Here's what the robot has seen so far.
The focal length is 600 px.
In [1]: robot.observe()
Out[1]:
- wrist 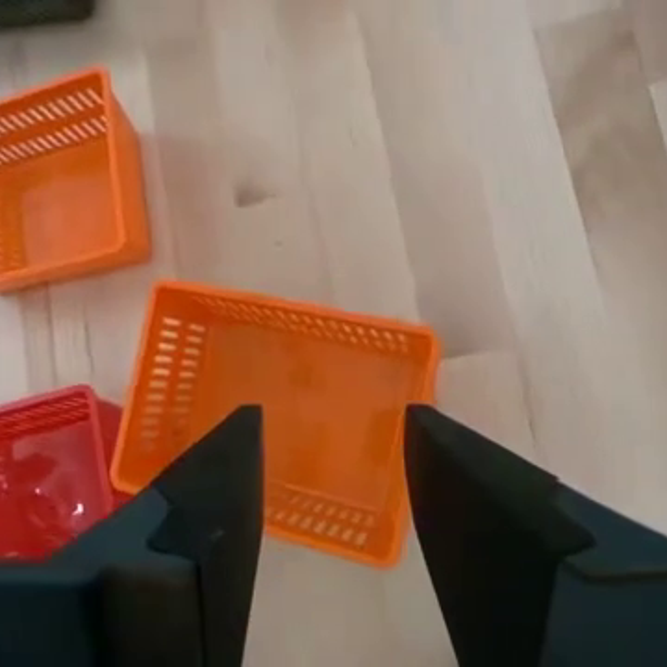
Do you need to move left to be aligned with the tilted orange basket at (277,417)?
yes
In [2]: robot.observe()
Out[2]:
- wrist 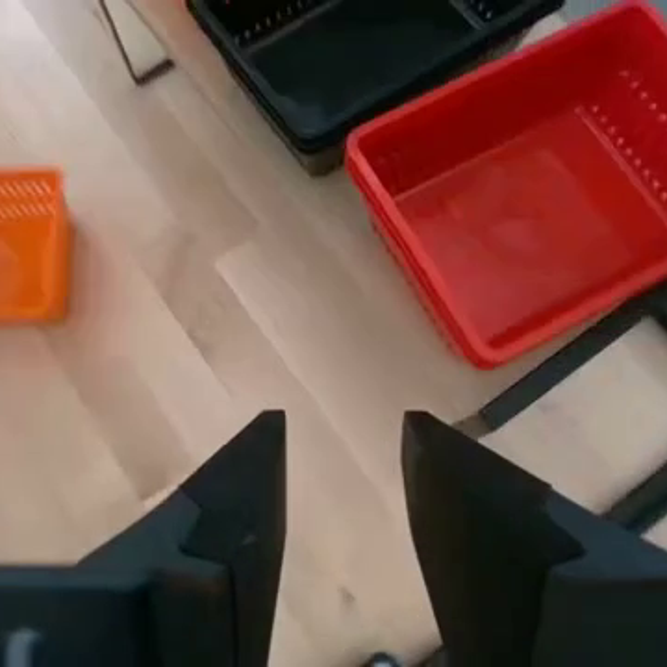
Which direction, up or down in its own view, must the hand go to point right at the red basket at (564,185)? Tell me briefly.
Up from the camera's view.
